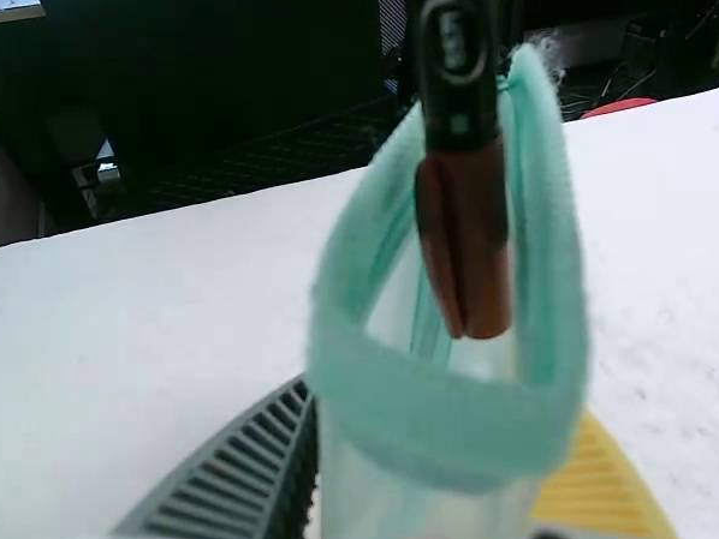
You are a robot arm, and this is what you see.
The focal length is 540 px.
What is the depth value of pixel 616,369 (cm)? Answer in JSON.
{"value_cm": 31.0}
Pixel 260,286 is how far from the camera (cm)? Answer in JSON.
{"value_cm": 39.3}
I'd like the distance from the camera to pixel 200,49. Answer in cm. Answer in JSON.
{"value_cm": 74.5}
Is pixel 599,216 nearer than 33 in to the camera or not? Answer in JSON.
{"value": true}
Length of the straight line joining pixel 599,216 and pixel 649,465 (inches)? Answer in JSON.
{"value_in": 8.1}
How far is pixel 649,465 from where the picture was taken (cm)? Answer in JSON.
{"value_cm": 26.7}
